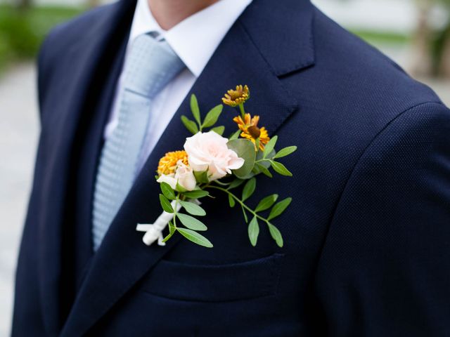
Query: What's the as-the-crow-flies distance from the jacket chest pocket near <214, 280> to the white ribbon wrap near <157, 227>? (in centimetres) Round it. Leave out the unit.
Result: 6
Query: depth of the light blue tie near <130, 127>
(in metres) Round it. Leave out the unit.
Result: 0.81
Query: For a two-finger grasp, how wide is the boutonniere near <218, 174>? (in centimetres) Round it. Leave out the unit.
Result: 11
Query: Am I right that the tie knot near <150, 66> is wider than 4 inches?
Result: No
